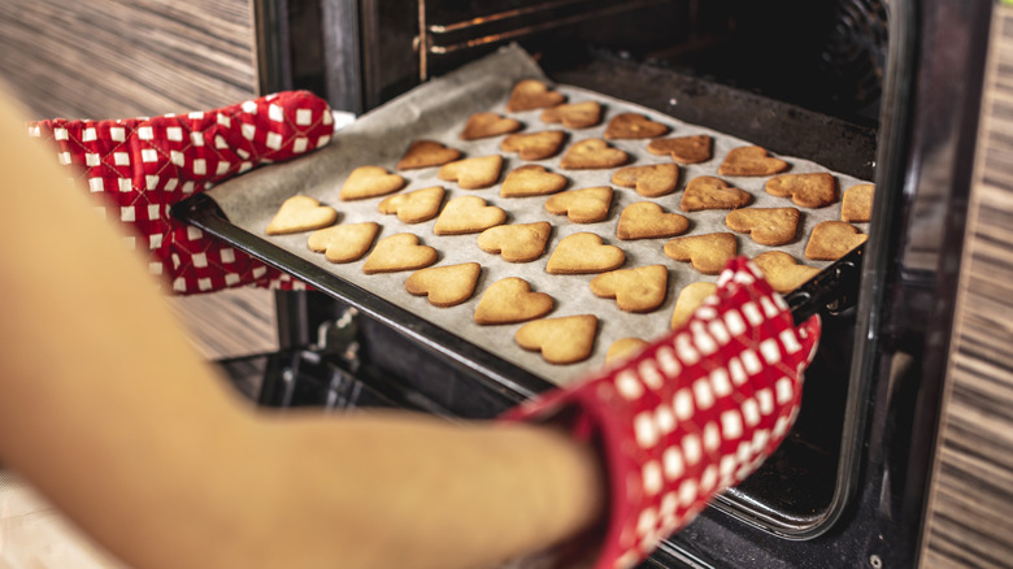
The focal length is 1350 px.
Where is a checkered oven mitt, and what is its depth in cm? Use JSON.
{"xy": [187, 169], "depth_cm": 109.5}
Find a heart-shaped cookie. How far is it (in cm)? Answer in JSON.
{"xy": [560, 338], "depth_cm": 93.1}
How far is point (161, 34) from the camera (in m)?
1.437
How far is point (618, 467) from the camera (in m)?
0.719
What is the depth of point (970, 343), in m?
0.834
